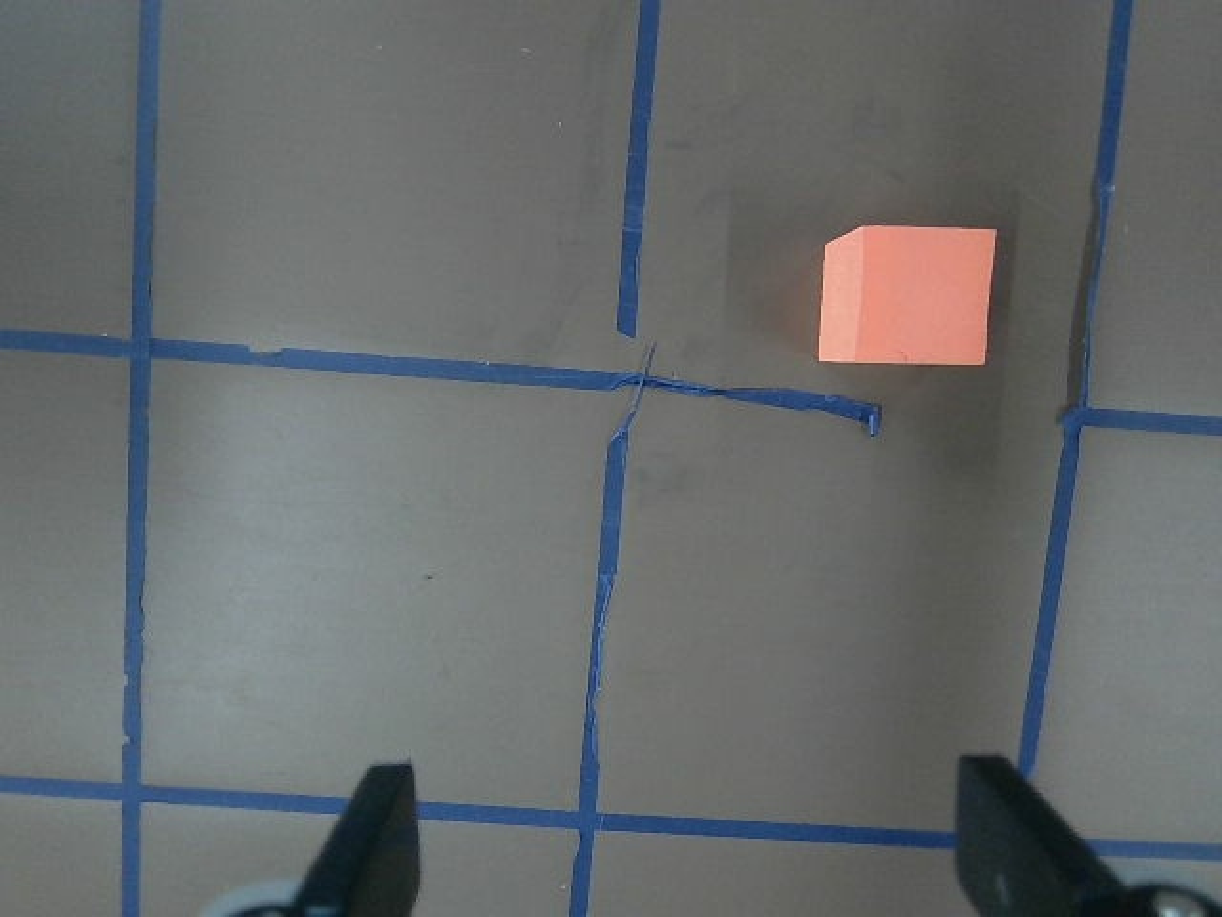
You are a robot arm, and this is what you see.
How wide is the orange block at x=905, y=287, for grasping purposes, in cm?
I'd estimate 7.6 cm.

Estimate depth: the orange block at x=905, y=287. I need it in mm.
394 mm, roughly.

